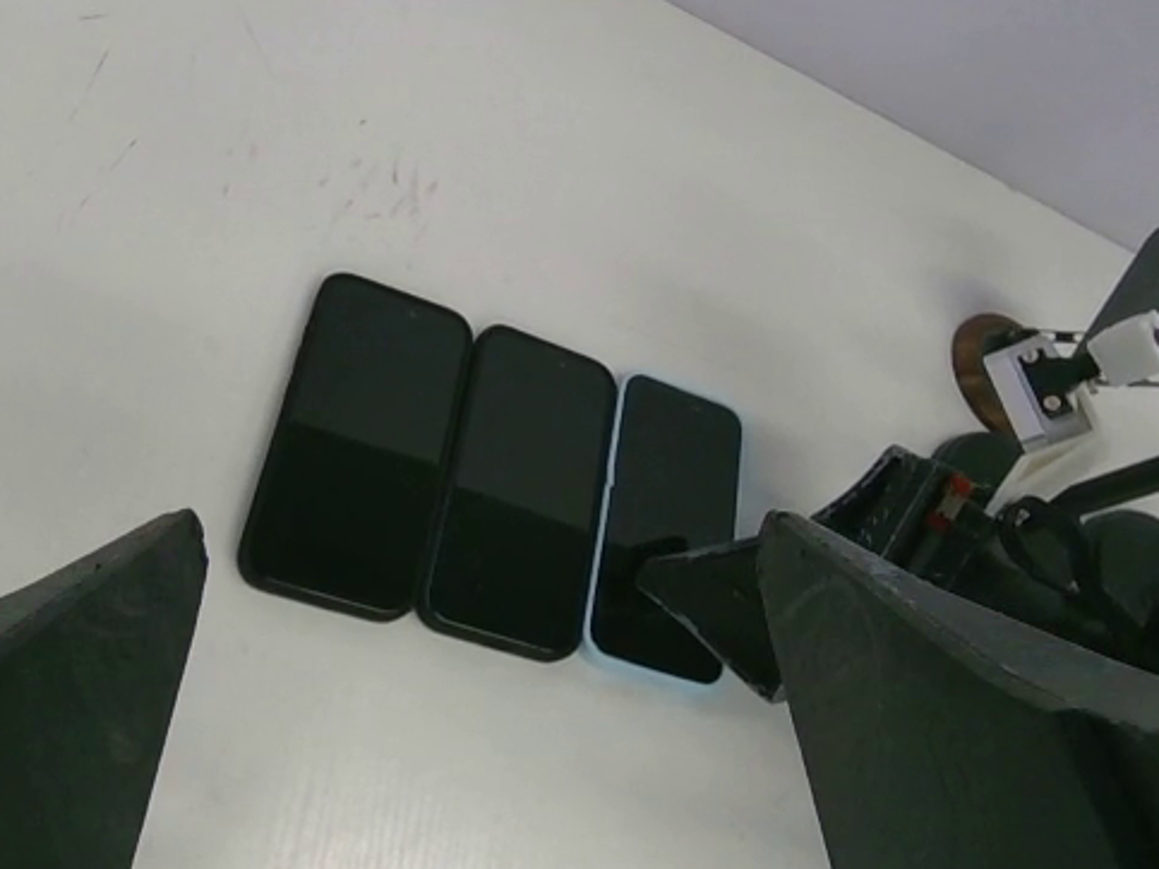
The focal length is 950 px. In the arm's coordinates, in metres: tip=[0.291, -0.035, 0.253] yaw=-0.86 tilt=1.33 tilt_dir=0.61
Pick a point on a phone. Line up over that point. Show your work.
Phone: pixel (349, 493)
Going straight down, the gripper lands at: (246, 719)
Error right in the image ≈ 0.031 m
Error up in the image ≈ 0.091 m
Image right, in the arm's axes = (cos(yaw), sin(yaw)) = (cos(-0.86), sin(-0.86)) = (0.652, -0.758)
Image up, in the arm's axes = (-sin(yaw), cos(yaw)) = (0.758, 0.652)
Move = error right × image right + error up × image up = 0.031 × (0.652, -0.758) + 0.091 × (0.758, 0.652) = (0.089, 0.036) m
New position = tip + move = (0.291, -0.035) + (0.089, 0.036) = (0.380, 0.001) m
Distance to move = √(0.089² + 0.036²) = 0.096 m
Already lined up (within 0.02 m)? 0.096 ≥ 0.02, so no
